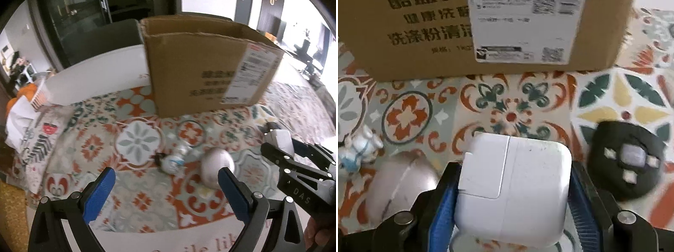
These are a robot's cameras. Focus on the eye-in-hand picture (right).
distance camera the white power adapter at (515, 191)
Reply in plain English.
Roughly 9.5 centimeters.
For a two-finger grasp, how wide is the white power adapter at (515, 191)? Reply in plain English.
Something like 4.3 centimeters.
